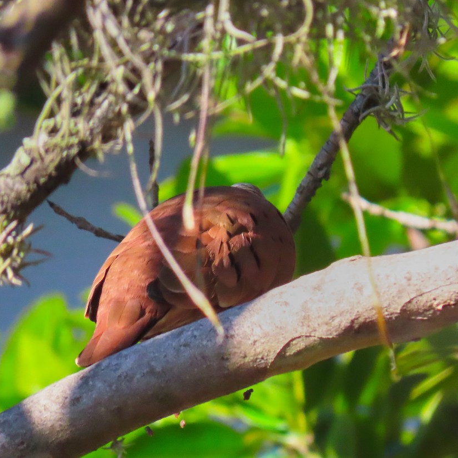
What distance separates the diagonal branch at pixel 334,146 from the camera?
1: 115mm
2: 1116mm
3: 245mm
4: 523mm
4

What distance separates the thin twig at pixel 440,223 from the camera?
1: 614mm
2: 408mm
1

What distance separates the green leaf at pixel 37,350 from the camera?
1: 375mm
2: 742mm
2

